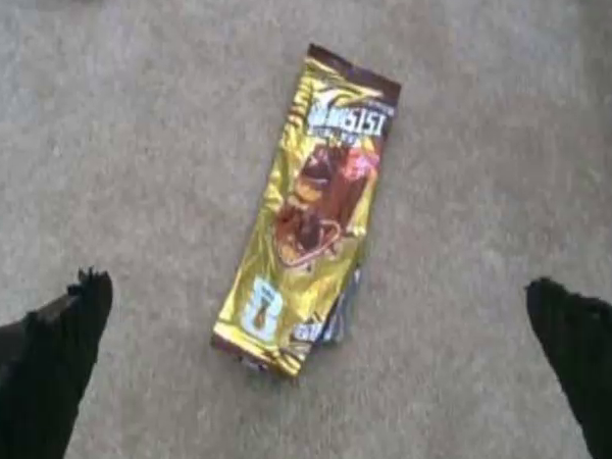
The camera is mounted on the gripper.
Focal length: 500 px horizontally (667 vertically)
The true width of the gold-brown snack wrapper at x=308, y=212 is 2.9 inches.
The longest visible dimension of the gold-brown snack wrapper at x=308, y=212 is 8.0 inches.
